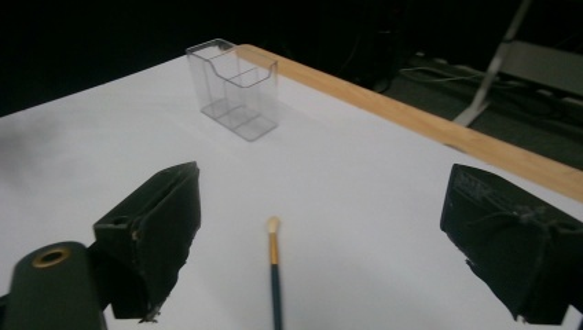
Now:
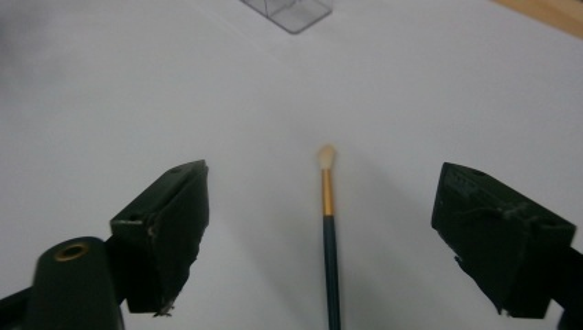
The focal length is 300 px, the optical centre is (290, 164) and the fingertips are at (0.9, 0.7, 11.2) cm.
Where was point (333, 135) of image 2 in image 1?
[278, 209]
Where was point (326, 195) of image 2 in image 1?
[273, 251]
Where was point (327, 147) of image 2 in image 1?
[274, 218]
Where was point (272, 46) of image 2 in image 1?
[234, 149]
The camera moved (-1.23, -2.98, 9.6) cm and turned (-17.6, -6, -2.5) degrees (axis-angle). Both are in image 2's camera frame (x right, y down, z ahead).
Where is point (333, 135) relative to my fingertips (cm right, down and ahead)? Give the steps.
Same point in image 1: (278, 209)
Lens distortion: small
With the camera's turn undone = (278, 209) rotated by (17.6, 6, 2.5) degrees = (310, 116)
Parallax in x = 310 - 333 = -23 px
Pixels from centre = 310 - 290 = 20 px
Depth = (focal length · move right - pixels from centre · move ahead) / parallax = (300 · (-1.23) - 20 · 9.6) / (-23) = (-369 - 192) / (-23) = -561 / (-23) = 24.4 cm
Right of the camera = (x - centre x) · depth / focal length = (333 - 290) · 24.4 / 300 = 3.5 cm
Down from the camera = (y - centre y) · depth / focal length = (135 - 164) · 24.4 / 300 = -2.4 cm
From the fingertips = (right, down, depth) - fingertips = (3.5, -2.4, 24.4) - (0.9, 0.7, 11.2) = (2.6, -3.1, 13.2) cm
Would the fingertips close on that exact spot? no
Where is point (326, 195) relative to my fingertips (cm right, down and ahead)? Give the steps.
Same point in image 1: (273, 251)
Lens distortion: small
With the camera's turn undone = (273, 251) rotated by (17.6, 6, 2.5) degrees = (303, 156)
Parallax in y = 156 - 195 = -39 px
Pixels from centre = 156 - 164 = -8 px
Depth = (focal length · move down - pixels from centre · move ahead) / parallax = (300 · (-2.98) - (-8) · 9.6) / (-39) = (-894 - (-76.8)) / (-39) = -817.2 / (-39) = 21.0 cm
Right of the camera = (x - centre x) · depth / focal length = (326 - 290) · 21.0 / 300 = 2.5 cm
Down from the camera = (y - centre y) · depth / focal length = (195 - 164) · 21.0 / 300 = 2.2 cm
From the fingertips = (right, down, depth) - fingertips = (2.5, 2.2, 21.0) - (0.9, 0.7, 11.2) = (1.6, 1.5, 9.8) cm
Would the fingertips close on that exact spot? no
